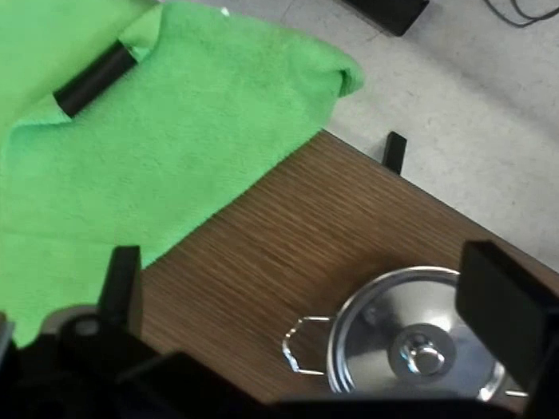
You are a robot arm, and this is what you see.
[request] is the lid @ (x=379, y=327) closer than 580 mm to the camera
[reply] Yes.
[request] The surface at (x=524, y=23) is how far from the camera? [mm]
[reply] 1102
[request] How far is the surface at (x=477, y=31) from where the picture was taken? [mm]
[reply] 1102
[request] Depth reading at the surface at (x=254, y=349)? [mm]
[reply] 367
